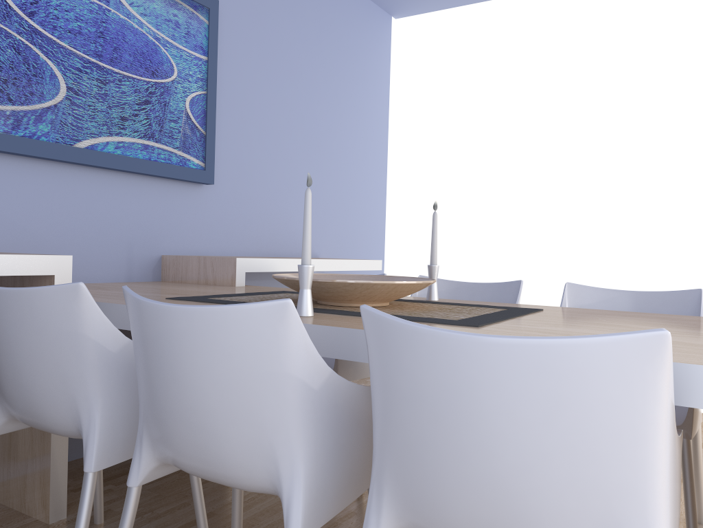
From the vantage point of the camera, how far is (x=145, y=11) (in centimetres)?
262

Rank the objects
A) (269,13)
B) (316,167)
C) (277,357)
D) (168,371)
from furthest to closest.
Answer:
(316,167) > (269,13) > (168,371) > (277,357)

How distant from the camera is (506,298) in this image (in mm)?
2353

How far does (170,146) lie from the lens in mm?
2764

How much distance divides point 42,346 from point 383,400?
2.83 feet

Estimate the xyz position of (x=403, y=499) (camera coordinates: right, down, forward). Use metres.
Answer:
(0.08, 0.37, 0.95)

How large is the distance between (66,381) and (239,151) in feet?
6.78

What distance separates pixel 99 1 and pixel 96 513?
1912mm

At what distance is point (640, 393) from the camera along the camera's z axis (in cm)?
76

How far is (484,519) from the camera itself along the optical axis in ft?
2.81

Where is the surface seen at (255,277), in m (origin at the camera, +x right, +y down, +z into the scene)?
(-0.54, 0.07, 3.40)

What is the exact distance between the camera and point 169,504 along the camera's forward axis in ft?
6.82

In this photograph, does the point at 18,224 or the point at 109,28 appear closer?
the point at 18,224

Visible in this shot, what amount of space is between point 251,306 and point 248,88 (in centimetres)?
251

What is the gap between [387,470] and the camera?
97cm

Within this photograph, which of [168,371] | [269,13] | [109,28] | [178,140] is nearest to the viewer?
[168,371]

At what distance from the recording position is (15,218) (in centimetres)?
224

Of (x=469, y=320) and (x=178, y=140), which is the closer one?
(x=469, y=320)

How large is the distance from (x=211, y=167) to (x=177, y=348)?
6.60 ft

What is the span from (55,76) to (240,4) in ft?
4.17

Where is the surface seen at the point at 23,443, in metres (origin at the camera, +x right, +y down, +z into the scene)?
(-1.06, 0.58, 1.97)

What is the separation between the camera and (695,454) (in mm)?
1993

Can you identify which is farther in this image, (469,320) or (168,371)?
(469,320)
